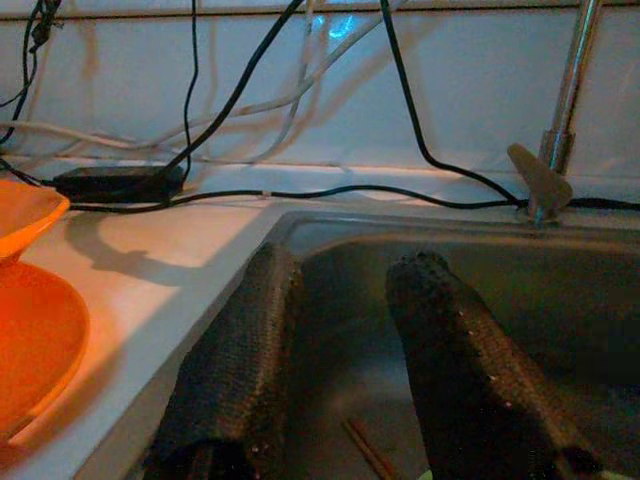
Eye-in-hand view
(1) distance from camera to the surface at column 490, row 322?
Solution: Approx. 6.9 centimeters.
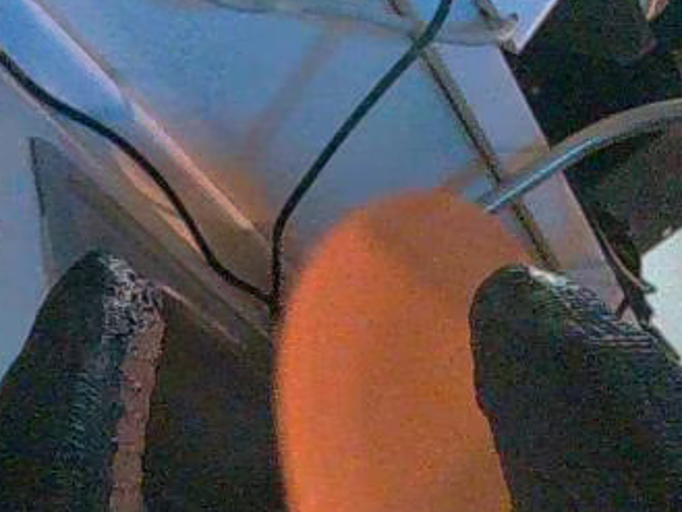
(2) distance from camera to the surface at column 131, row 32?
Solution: Approx. 44.7 centimeters.
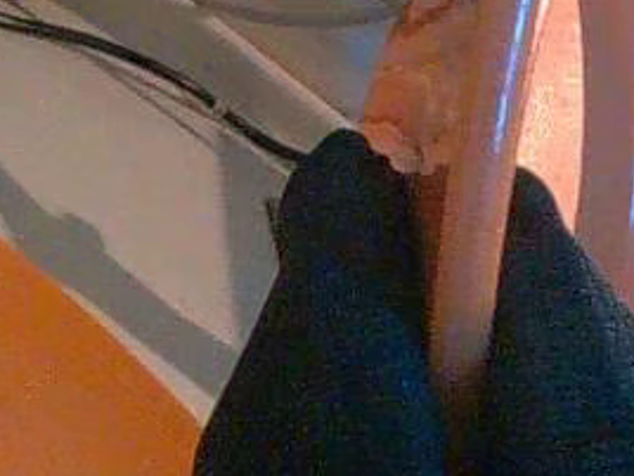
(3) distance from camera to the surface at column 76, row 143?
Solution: Approx. 33.0 centimeters.
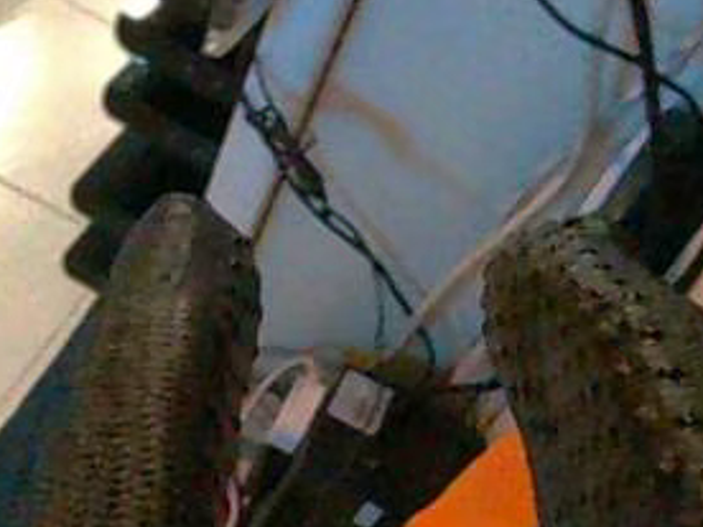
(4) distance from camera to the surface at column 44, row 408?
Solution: Approx. 7.0 centimeters.
